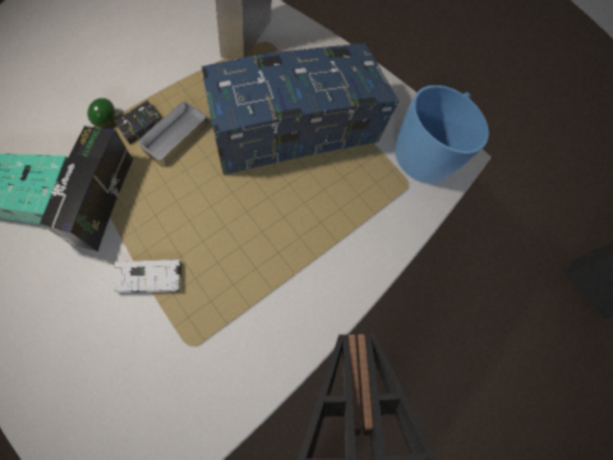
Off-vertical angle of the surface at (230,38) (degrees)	0
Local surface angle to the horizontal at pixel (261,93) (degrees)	0
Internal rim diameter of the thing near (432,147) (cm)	9.1
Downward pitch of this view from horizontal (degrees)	69
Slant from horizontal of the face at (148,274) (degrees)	0
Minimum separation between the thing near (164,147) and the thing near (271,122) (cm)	0.5
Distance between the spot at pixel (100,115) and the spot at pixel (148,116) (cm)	6.5
